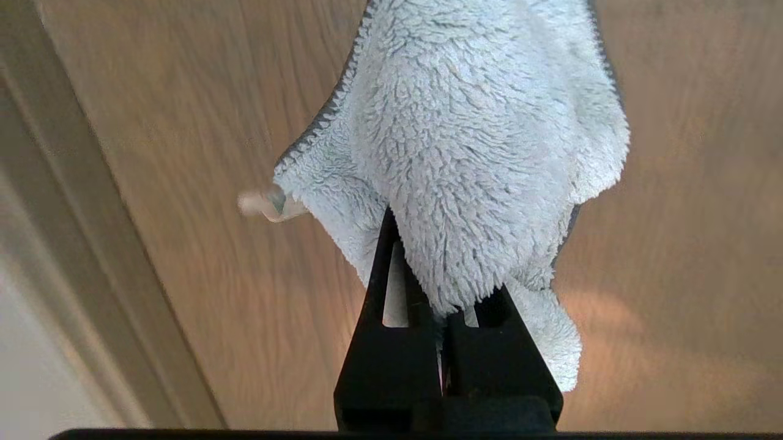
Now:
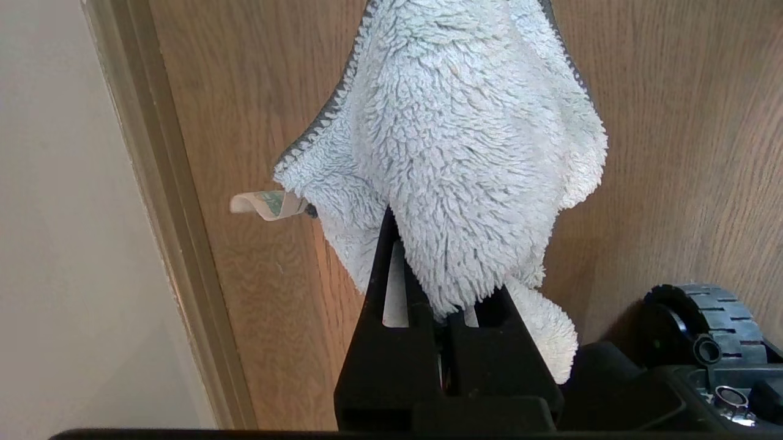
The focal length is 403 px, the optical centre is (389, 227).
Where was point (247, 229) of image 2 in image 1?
[260, 392]
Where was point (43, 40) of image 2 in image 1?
out of view
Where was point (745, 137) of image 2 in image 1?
out of view
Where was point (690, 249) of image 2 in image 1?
out of view
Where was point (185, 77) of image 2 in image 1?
[153, 212]
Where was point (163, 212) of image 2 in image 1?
[128, 412]
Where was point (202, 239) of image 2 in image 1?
[200, 403]
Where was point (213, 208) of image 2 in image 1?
[212, 366]
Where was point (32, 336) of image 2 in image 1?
out of view
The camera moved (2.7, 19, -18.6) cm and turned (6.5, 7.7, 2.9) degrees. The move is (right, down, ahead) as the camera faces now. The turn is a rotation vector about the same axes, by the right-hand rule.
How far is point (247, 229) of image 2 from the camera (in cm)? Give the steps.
In image 1: (260, 392)
Lens distortion: small
Corrected for the turn = (260, 392) rotated by (-6.5, -7.7, -2.9) degrees = (198, 468)
Parallax in y = 468 - 229 = 239 px
Pixels from centre = 468 - 227 = 241 px
Depth = (focal length * move down - pixels from centre * move ahead) / parallax = (403 * 19 - 241 * (-18.6)) / 239 = (7657 - (-4482.6)) / 239 = 12139.6 / 239 = 50.8 cm
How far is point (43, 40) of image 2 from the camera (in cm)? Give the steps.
In image 1: out of view, so can't triangulate
Depth ~ 29.9 cm
